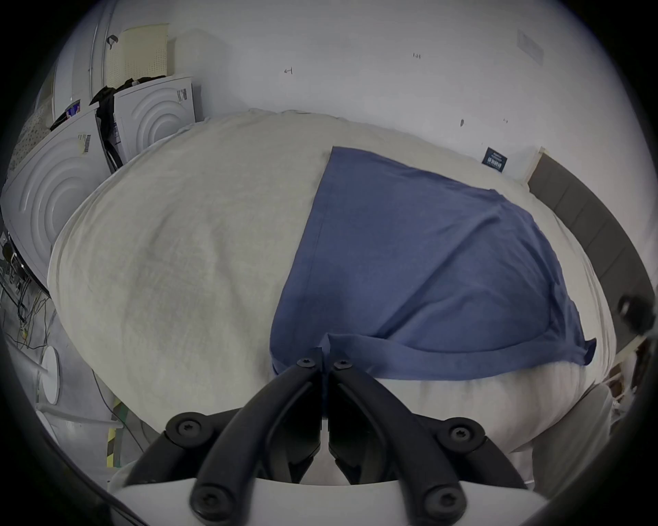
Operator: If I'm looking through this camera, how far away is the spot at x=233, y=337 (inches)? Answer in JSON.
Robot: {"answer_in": 5.7}
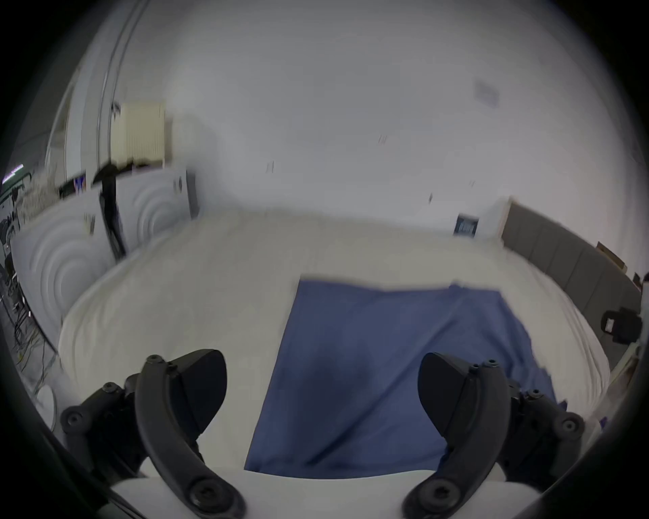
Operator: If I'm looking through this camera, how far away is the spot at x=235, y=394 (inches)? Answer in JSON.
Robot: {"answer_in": 9.4}
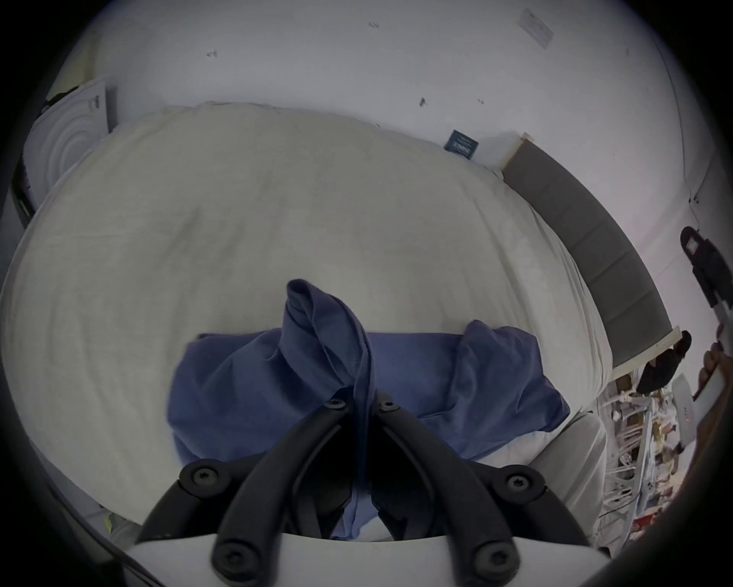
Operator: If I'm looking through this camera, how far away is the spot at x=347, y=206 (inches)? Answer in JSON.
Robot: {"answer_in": 13.0}
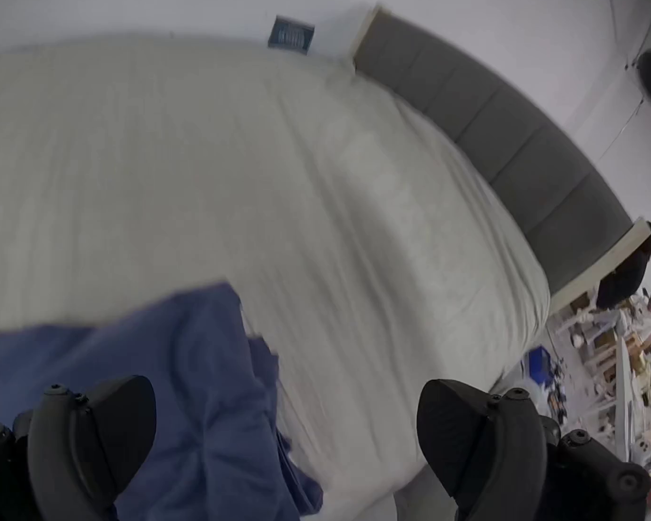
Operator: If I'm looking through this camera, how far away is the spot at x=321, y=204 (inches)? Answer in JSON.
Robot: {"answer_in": 13.6}
